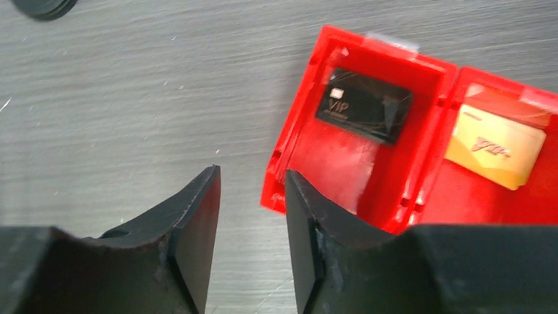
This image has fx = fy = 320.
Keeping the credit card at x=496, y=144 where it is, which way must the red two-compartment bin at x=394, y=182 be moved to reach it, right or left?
right

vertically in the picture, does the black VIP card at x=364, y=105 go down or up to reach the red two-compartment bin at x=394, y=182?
down

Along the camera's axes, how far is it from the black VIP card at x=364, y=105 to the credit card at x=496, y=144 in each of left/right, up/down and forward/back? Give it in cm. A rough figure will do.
right by 12, down by 4 and back by 3

